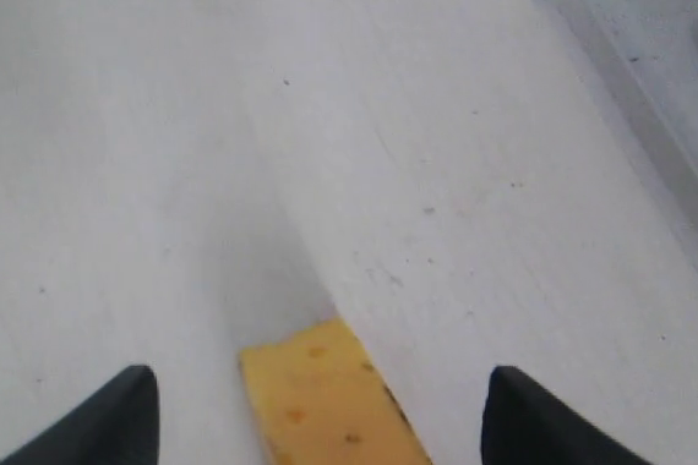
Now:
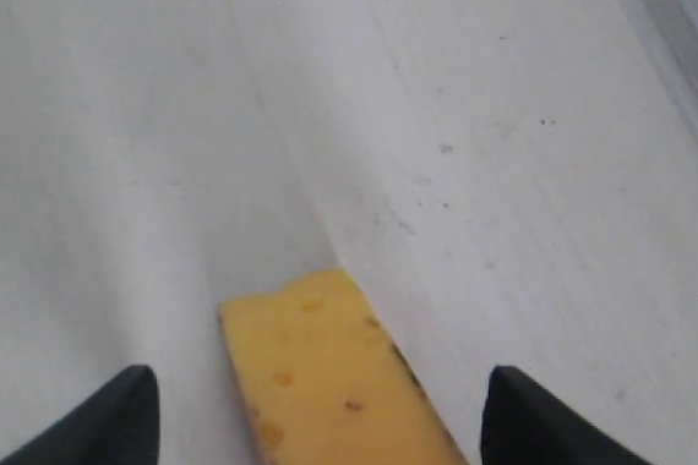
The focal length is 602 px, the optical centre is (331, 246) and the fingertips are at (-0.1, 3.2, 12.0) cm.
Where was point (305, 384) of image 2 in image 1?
[312, 421]
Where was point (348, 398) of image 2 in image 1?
[348, 432]
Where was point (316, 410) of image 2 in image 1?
[319, 439]
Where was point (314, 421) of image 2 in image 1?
[317, 448]
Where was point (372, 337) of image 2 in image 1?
[368, 379]
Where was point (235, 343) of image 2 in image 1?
[253, 385]
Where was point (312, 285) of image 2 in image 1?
[317, 335]
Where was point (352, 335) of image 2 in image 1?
[350, 378]
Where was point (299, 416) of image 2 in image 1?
[306, 445]
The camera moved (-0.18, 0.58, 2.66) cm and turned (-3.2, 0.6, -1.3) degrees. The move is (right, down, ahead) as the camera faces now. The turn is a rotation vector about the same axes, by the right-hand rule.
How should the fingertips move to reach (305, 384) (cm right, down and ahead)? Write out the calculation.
Same point in image 1: (312, 421)
Lens distortion: small
Without the rotation = (312, 421) rotated by (3.2, -0.6, 1.3) degrees = (302, 385)
Disparity in x = 302 - 305 = -3 px, too small to triangulate
Depth by eye ≈ 11.2 cm
Right of the camera = (x - centre x) × depth / focal length = (305 - 331) × 11.2 / 602 = -0.5 cm
Down from the camera = (y - centre y) × depth / focal length = (384 - 246) × 11.2 / 602 = 2.6 cm
Offset = (right, down, depth) - fingertips = (-0.5, 2.6, 11.2) - (-0.1, 3.2, 12.0) = (-0.4, -0.6, -0.8) cm
Between the fingers? yes
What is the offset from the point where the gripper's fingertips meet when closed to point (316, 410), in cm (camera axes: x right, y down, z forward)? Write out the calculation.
Same point in image 1: (319, 439)
Lens distortion: small
Without the rotation = (319, 439) rotated by (3.2, -0.6, 1.3) degrees = (309, 402)
Disparity in y = 402 - 410 = -8 px, too small to triangulate
Depth by eye ≈ 10.7 cm
Right of the camera = (x - centre x) × depth / focal length = (316 - 331) × 10.7 / 602 = -0.3 cm
Down from the camera = (y - centre y) × depth / focal length = (410 - 246) × 10.7 / 602 = 2.9 cm
Offset = (right, down, depth) - fingertips = (-0.3, 2.9, 10.7) - (-0.1, 3.2, 12.0) = (-0.2, -0.3, -1.3) cm
Between the fingers? yes
